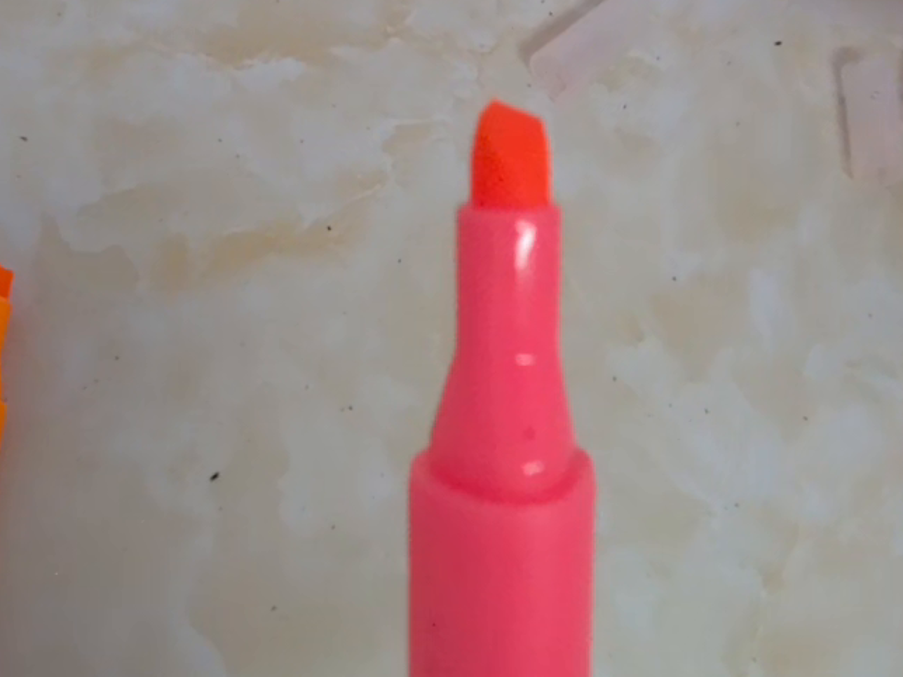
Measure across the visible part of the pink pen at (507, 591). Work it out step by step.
Actual span ~ 1.4 cm
Edges: (410, 590), (592, 592)
Span in the image = sqrt((592 - 410)**2 + (592 - 590)**2) = 182 px
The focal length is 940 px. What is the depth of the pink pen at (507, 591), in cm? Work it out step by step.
Distance = focal length * actual span / span in the image = 940 * 1.4 / 182 = 7.2 cm
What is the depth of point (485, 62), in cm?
26.2
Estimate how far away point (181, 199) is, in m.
0.223
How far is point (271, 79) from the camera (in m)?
0.240
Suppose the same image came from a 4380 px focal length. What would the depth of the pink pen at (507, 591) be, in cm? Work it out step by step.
Distance = focal length * actual span / span in the image = 4380 * 1.4 / 182 = 33.7 cm
